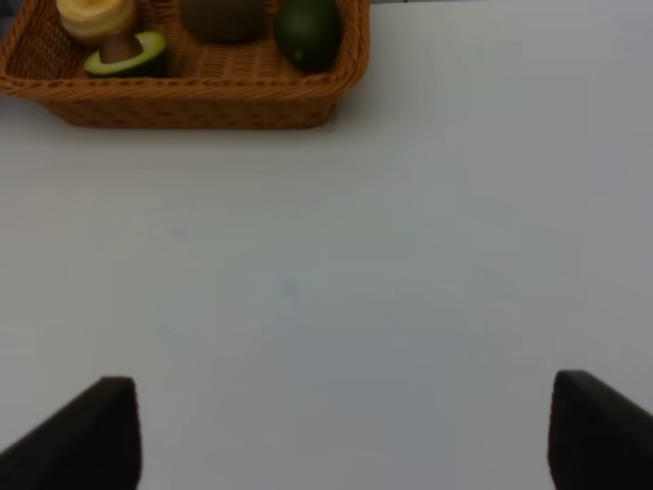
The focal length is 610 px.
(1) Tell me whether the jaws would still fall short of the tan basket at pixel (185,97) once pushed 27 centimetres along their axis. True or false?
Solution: true
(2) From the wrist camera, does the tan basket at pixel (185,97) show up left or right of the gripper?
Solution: left
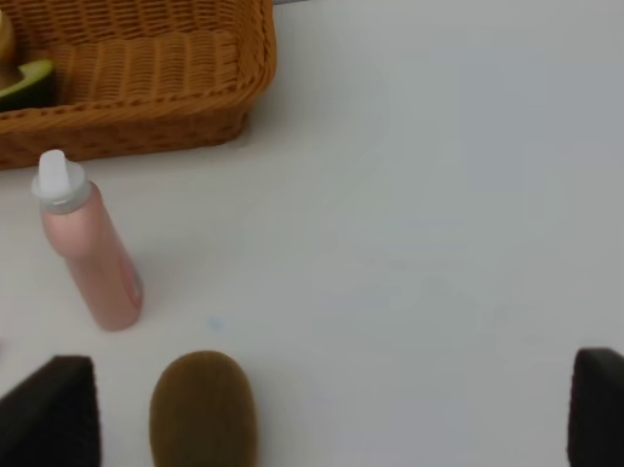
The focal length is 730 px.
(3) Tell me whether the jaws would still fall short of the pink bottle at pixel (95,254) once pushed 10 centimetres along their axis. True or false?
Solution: true
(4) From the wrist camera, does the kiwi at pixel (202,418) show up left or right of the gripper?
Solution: left
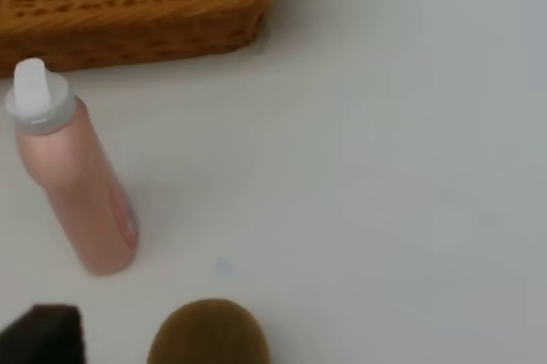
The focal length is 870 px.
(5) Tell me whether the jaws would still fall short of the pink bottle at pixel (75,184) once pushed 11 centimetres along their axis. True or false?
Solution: true
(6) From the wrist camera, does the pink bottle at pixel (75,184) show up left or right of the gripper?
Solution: left
